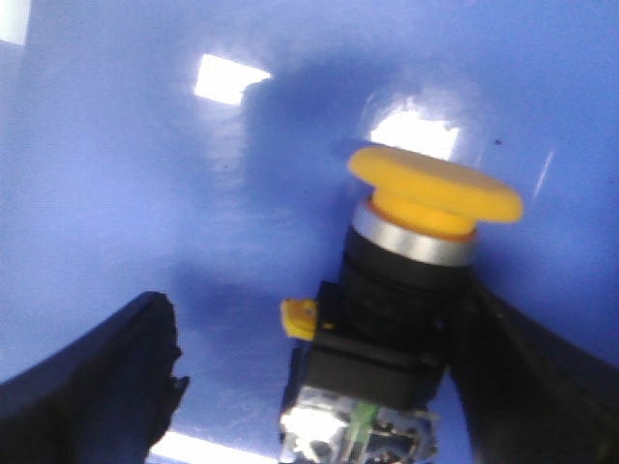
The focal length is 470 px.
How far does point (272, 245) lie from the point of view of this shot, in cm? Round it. 13 centimeters.
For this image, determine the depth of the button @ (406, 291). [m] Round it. 0.10 meters.
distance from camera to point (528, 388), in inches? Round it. 3 inches.
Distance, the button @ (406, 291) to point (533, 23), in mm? 74 millimeters.
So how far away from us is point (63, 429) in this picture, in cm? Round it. 7 centimeters.
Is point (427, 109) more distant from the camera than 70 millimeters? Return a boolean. True
